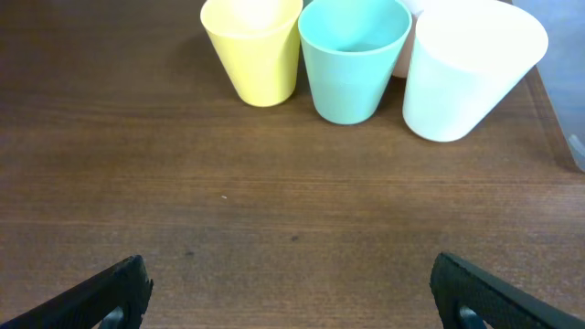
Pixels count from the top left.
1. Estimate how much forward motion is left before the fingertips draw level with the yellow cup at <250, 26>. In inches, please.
8.7 in or so.
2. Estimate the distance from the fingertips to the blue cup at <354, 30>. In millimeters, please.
The fingertips are 215 mm from the blue cup at <354, 30>.
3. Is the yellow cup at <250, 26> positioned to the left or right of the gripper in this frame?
Looks like left.
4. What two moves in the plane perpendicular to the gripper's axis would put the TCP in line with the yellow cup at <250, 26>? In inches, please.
To line the gripper up with the yellow cup at <250, 26> in its own frame, it should move 1.5 in to the left and 2.7 in up.
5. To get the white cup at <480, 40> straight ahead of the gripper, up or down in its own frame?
To aim directly at the white cup at <480, 40>, the end effector must shift, in its own frame, up.
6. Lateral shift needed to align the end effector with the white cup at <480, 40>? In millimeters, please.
Something like 125 mm to the right.
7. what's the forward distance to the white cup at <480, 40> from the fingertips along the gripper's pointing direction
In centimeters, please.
Around 14.3 cm to go.
